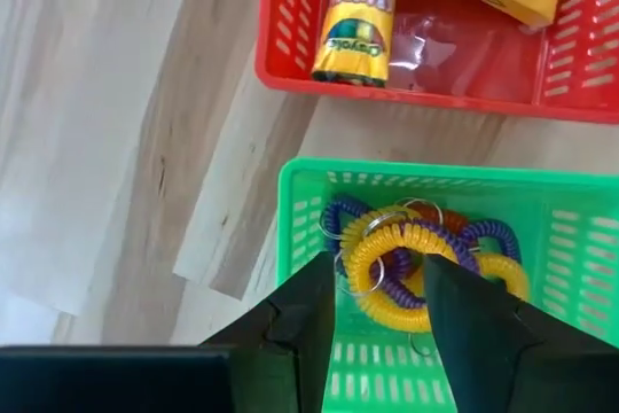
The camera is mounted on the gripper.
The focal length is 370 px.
Picture the camera frozen in place: which way must the green basket near 611,218 move to reach the horizontal centre of the image? -> Left.
The green basket near 611,218 stays where it is. Does the red basket near 456,98 need to be moved left or right to reach it? -> Right.
As seen in the frame, should the green basket near 611,218 be carried up or down to reach the red basket near 456,98? -> Up.
